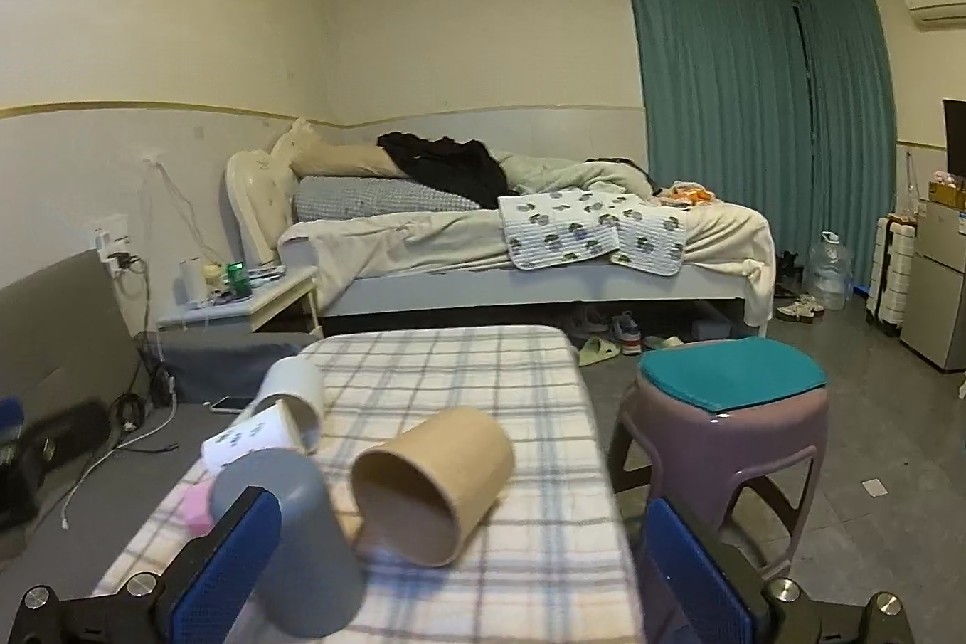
1. Looking at this photo's reflection in a mirror, which side of the picture is the teal cushion @ (715, 377) on, right or left?
left
2. If the image were cropped to keep only x >= width / 2, would the teal cushion @ (715, 377) be cut out?
no
